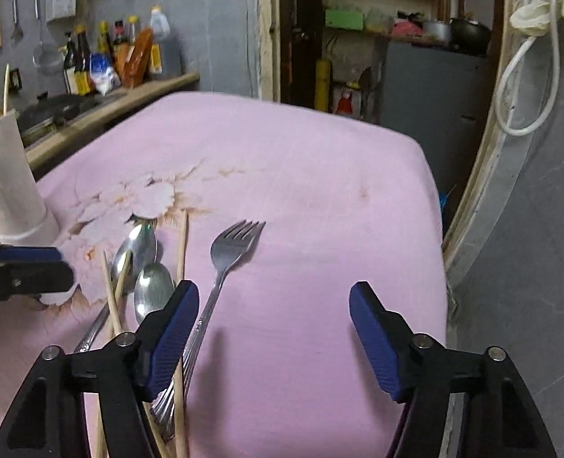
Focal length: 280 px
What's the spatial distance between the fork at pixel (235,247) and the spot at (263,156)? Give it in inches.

5.9

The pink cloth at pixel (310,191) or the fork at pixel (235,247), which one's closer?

fork

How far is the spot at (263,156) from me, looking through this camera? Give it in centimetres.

29.9

